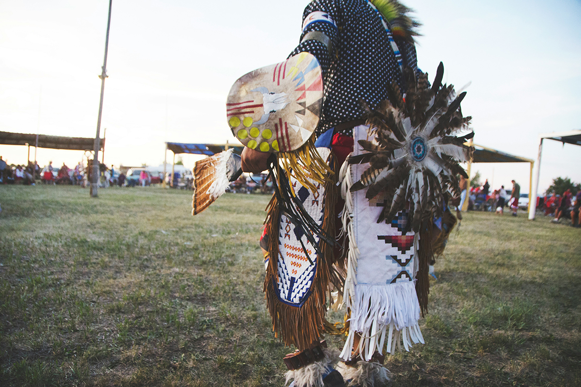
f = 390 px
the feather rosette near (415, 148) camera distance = 145.8 centimeters
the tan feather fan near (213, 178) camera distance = 186.1 centimeters
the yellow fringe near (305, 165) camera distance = 141.0 centimeters
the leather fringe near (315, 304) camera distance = 155.2 centimeters
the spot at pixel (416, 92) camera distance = 144.0 centimeters
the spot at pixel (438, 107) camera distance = 147.8 centimeters
